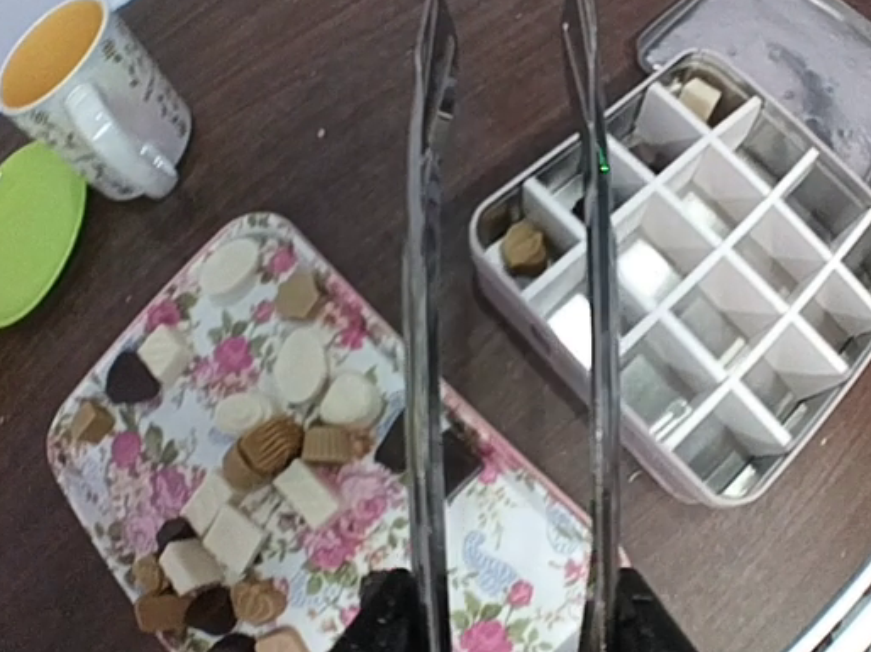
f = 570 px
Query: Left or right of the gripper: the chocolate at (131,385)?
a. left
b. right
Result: a
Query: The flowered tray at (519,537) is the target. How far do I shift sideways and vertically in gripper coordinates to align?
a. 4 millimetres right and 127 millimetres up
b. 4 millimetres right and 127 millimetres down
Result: b
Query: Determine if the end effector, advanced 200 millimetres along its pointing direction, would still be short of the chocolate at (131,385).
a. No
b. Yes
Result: a
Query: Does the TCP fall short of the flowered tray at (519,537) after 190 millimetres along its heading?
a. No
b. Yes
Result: a
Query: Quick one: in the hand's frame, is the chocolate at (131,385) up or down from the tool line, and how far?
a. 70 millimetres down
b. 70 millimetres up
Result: a
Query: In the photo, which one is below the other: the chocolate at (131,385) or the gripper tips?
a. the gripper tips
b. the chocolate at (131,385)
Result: a
